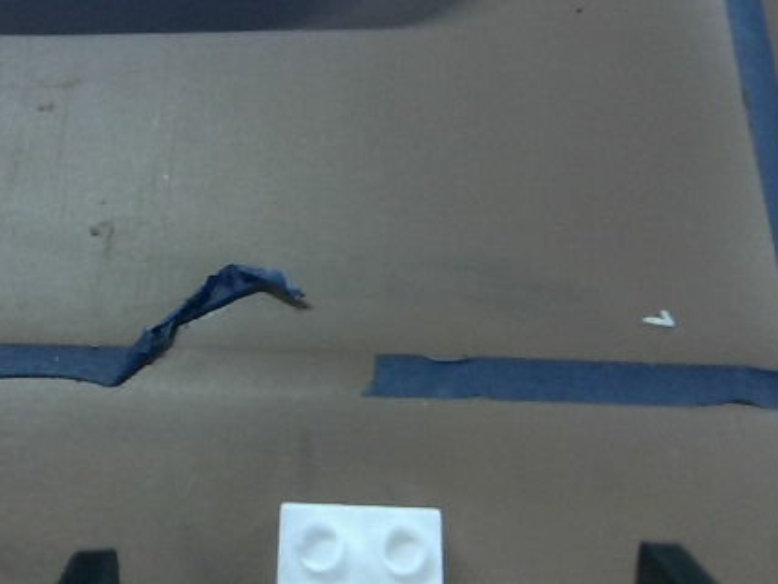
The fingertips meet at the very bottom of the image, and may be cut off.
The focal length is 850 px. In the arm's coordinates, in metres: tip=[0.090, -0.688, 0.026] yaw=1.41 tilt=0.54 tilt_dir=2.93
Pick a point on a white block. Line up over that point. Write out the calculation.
White block: at (362, 572)
Going straight down, the gripper lands at: (371, 570)
Error right in the image: about -0.002 m
Error up in the image: about 0.000 m
Image right, in the arm's axes = (cos(yaw), sin(yaw)) = (cos(1.41), sin(1.41)) = (0.160, 0.987)
Image up, in the arm's axes = (-sin(yaw), cos(yaw)) = (-0.987, 0.160)
Move = error right * image right + error up * image up = -0.002 * (0.160, 0.987) + 0.000 * (-0.987, 0.160) = (0.000, -0.002) m
Goal = tip + move = (0.090, -0.688) + (0.000, -0.002) = (0.090, -0.690) m
Distance to move = sqrt(0.000^2 + (-0.002)^2) = 0.002 m
Already lined up (within 0.02 m)? 0.002 < 0.02, so yes
